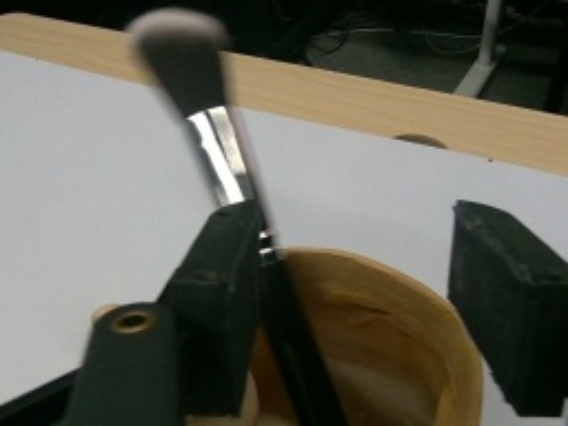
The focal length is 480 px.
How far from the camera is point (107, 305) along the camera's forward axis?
23.3 centimetres

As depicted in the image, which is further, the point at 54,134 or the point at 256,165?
the point at 54,134

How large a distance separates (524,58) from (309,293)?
1773 millimetres

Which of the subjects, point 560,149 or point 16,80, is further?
point 16,80

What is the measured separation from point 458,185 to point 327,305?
0.143 metres

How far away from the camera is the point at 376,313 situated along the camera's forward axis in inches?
5.67

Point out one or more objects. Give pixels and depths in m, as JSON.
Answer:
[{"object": "cup", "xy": [413, 320], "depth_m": 0.132}, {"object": "brush", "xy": [214, 134], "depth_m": 0.140}]

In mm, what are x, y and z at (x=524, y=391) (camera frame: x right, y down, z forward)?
(38, 28, 73)

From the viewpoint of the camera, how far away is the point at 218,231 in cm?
8.8

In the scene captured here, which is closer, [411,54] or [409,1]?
[411,54]

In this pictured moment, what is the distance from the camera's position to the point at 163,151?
12.54 inches

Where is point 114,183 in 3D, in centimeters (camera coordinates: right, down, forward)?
(-10.3, -1.8, 30.1)

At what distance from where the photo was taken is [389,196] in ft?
0.855

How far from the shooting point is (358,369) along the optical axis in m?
0.164

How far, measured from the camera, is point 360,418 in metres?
0.166

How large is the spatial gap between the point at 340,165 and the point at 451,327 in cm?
18.9

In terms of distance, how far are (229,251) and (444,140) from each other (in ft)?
0.896

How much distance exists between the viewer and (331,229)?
0.250 metres
